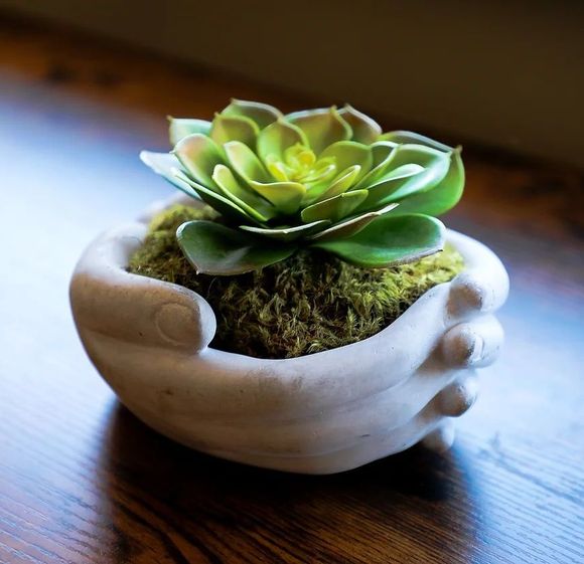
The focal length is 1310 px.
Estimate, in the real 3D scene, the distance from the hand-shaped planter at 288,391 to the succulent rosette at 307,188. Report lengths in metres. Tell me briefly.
Around 0.084 metres, point to point.

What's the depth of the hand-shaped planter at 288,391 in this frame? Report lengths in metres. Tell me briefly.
Roughly 0.474 metres from the viewpoint.

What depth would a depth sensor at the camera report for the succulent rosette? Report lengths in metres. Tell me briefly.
About 0.508 metres from the camera.

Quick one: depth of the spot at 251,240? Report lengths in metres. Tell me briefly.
About 0.511 metres.

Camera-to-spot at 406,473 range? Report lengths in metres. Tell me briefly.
About 0.527 metres from the camera.

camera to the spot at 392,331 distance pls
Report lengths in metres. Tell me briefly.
The camera is 0.486 metres from the spot at 392,331.

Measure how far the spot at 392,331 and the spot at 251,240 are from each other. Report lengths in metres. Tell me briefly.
Around 0.068 metres, point to point.

